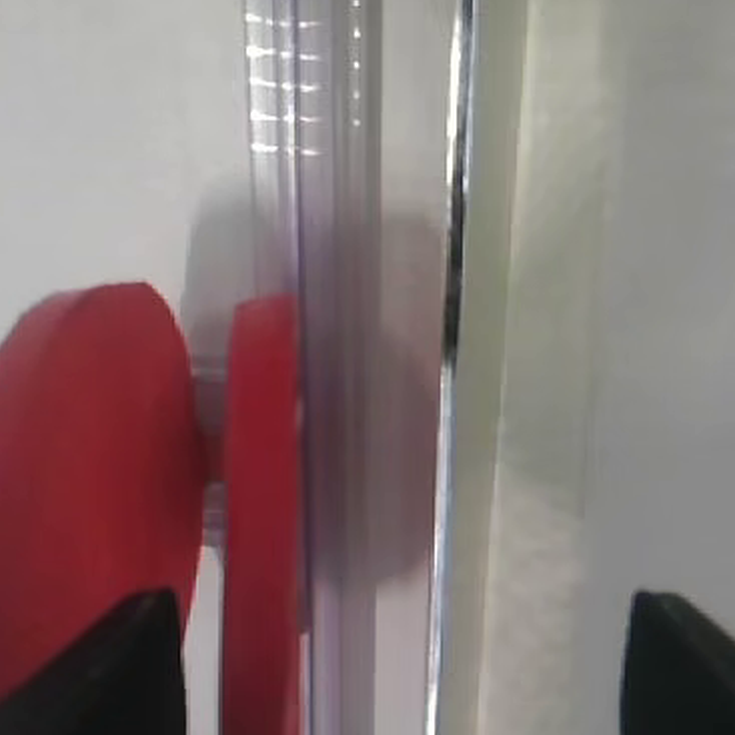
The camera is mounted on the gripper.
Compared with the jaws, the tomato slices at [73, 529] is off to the left.
